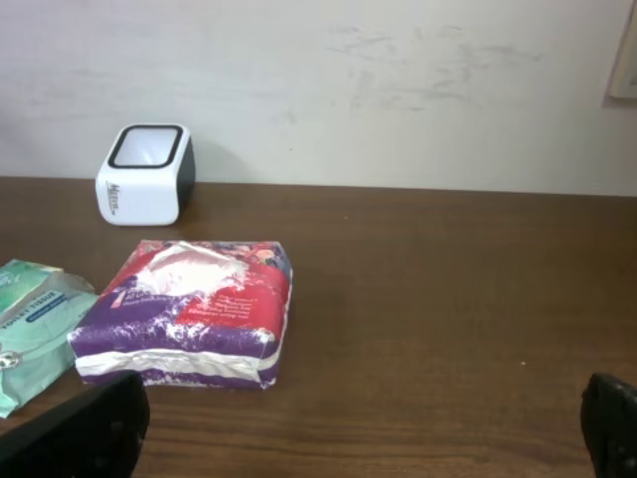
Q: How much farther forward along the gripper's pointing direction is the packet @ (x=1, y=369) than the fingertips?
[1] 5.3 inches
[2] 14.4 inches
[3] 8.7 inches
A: [1] 5.3 inches
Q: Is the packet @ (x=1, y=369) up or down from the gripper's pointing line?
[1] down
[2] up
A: [1] down
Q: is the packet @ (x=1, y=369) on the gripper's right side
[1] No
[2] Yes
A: [1] No
